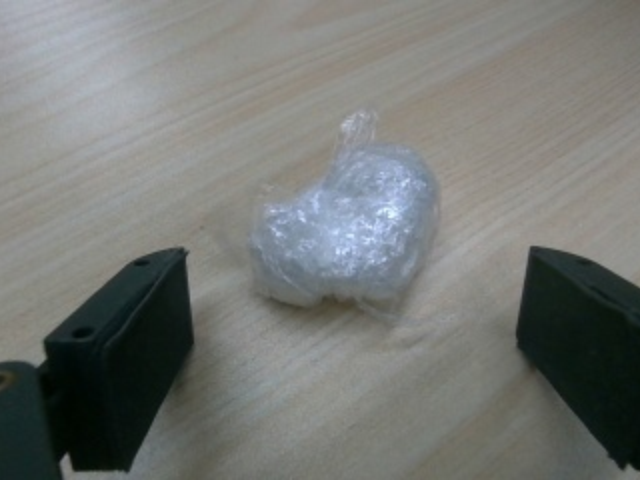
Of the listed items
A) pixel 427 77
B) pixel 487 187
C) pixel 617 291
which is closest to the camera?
pixel 617 291

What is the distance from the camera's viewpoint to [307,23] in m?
0.16

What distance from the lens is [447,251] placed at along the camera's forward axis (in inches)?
4.48

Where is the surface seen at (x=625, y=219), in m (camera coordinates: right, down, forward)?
(0.084, -0.006, 0.119)

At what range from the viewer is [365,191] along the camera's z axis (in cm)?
10.0

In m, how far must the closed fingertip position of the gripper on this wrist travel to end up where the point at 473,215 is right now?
0.04

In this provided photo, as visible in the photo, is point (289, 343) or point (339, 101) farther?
point (339, 101)

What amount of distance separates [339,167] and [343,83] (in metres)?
0.06

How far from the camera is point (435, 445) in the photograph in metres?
0.09

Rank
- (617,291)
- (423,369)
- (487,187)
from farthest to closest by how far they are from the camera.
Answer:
(487,187) → (423,369) → (617,291)

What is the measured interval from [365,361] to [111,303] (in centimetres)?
5.7

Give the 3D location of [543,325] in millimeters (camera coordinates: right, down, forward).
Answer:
(42, 16, 82)

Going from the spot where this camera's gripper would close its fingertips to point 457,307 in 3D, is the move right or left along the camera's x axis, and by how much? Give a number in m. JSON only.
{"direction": "right", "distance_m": 0.023}

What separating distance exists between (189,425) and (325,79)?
0.11 m

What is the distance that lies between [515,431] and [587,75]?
122mm

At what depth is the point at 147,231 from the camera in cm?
11.7

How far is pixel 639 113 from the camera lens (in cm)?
13.8

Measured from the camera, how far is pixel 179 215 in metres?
0.12

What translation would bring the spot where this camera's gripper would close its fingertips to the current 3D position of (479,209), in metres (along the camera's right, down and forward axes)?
(0.034, -0.015, 0.008)

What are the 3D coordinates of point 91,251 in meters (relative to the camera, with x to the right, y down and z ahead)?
(-0.061, 0.003, 0.114)

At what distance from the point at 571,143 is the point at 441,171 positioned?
4.3 centimetres

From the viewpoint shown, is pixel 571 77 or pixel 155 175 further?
pixel 571 77

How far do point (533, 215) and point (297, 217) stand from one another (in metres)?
0.07

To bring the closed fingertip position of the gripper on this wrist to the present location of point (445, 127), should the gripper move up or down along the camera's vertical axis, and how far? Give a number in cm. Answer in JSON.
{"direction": "up", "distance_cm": 4.2}

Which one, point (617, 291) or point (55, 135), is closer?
point (617, 291)

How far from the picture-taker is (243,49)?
6.03 inches

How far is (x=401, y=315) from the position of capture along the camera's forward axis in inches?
4.14
